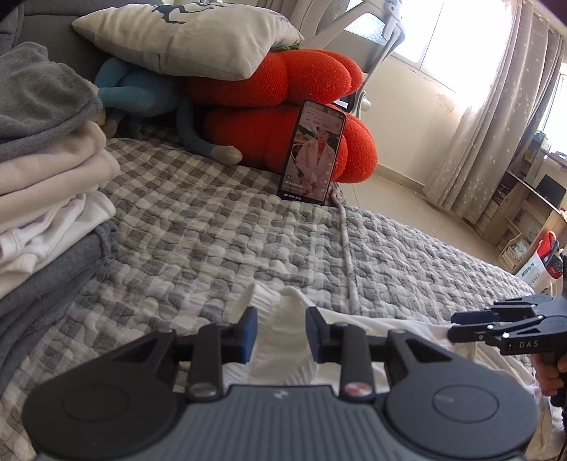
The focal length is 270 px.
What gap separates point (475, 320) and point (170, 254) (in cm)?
33.7

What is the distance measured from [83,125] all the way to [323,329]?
219 mm

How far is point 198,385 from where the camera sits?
0.200 ft

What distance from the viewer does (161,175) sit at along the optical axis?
1.128 feet

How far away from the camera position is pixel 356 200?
1.58m

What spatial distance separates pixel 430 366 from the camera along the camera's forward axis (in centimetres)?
6.3

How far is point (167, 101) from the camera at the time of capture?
1.330 feet

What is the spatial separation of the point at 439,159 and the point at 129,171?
8.326ft

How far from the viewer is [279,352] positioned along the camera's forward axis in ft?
0.56

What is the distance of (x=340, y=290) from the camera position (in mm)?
269

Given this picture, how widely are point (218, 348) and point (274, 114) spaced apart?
42.5 centimetres

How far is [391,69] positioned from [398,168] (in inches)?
36.27

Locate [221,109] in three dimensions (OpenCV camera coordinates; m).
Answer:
(-0.110, -0.267, 0.447)

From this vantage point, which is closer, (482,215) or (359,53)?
(359,53)

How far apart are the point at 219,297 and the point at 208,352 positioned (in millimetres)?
151

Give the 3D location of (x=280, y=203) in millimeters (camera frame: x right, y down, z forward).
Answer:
(1, -65, 365)

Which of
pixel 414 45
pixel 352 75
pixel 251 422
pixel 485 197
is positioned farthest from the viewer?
pixel 485 197

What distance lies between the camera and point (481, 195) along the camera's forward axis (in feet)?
6.31

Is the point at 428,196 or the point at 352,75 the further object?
the point at 428,196

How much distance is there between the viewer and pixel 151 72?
1.148ft

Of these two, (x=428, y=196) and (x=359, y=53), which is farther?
(x=428, y=196)

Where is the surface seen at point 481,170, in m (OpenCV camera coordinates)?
(1.803, -0.717, 1.786)

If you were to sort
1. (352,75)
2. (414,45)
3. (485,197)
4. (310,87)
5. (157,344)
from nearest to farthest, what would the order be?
1. (157,344)
2. (310,87)
3. (352,75)
4. (414,45)
5. (485,197)
